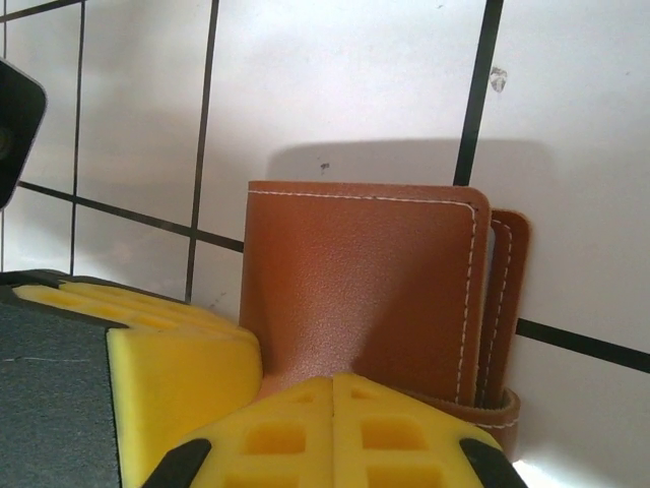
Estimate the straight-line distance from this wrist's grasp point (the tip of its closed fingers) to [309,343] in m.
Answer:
0.015

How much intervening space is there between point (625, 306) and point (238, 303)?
11.3 centimetres

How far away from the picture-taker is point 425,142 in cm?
10.4

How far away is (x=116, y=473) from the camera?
83 mm

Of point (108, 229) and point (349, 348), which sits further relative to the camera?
point (108, 229)

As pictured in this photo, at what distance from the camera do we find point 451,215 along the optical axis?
8.1cm

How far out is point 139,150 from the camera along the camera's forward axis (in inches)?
6.91

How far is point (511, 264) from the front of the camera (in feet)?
0.298

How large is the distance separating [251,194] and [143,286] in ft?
0.311

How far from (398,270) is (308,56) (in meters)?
0.076

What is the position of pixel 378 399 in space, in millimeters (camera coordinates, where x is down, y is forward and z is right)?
(29, 77, 10)

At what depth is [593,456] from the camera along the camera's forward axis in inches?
3.41

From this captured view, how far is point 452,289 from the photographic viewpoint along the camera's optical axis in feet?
0.273

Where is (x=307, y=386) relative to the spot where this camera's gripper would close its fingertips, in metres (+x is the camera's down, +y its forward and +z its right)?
(-0.006, -0.011, -0.006)

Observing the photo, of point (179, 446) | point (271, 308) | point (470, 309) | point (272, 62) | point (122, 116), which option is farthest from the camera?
point (122, 116)

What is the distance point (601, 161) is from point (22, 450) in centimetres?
13.4

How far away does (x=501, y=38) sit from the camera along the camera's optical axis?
0.303 ft

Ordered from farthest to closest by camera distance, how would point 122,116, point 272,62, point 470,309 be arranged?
point 122,116, point 272,62, point 470,309

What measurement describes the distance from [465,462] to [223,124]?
12.9cm

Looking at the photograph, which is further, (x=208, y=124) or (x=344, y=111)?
(x=208, y=124)

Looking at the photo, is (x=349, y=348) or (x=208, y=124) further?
(x=208, y=124)

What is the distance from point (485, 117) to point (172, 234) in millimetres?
126

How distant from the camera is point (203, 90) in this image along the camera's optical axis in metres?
0.150

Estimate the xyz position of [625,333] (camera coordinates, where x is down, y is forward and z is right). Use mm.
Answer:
(18, 82, 62)

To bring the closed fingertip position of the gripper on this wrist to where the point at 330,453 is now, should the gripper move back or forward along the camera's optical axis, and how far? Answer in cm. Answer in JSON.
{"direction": "back", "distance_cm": 3.4}

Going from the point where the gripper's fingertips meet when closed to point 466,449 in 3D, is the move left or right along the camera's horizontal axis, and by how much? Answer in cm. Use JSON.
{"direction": "right", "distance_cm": 1.9}

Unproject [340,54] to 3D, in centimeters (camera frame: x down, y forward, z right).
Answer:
(-5.7, 11.7, 0.5)
